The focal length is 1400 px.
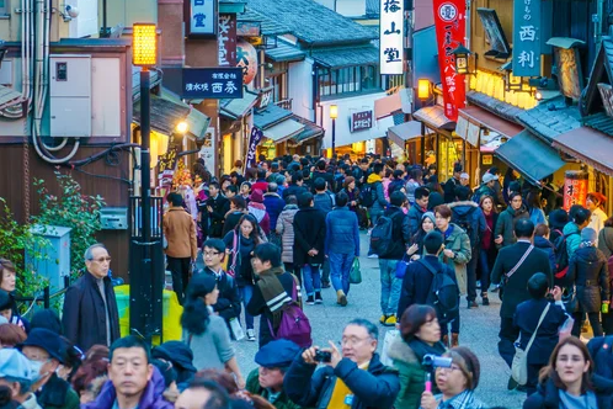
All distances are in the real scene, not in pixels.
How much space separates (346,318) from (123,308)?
13.5ft

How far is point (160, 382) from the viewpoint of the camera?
758 centimetres

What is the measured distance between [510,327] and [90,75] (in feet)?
22.0

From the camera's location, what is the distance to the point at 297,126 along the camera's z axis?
49.9m

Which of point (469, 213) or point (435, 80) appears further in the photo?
point (435, 80)

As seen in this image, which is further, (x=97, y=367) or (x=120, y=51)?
(x=120, y=51)

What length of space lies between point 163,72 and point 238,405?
21.8m

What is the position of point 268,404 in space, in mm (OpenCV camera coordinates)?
(-196, 1045, 7313)

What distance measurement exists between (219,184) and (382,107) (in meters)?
30.5

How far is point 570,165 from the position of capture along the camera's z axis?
997 inches

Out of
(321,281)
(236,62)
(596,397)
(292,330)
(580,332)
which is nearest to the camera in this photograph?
(596,397)

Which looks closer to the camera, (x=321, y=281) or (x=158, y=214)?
(x=158, y=214)

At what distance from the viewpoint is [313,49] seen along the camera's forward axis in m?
60.9

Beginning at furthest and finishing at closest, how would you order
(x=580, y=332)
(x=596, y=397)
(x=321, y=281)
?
(x=321, y=281), (x=580, y=332), (x=596, y=397)

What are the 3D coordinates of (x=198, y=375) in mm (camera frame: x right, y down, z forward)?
(-591, 935, 7673)

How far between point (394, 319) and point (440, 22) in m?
22.5

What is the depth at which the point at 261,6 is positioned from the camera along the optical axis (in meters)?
58.1

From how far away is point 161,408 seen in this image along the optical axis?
7337 millimetres

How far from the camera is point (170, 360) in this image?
28.5ft

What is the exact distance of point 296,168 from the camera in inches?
1146

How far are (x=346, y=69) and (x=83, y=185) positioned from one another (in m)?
47.3

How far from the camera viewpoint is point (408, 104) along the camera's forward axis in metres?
52.4

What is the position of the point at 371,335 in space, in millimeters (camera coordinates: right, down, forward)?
(371, 754, 8044)
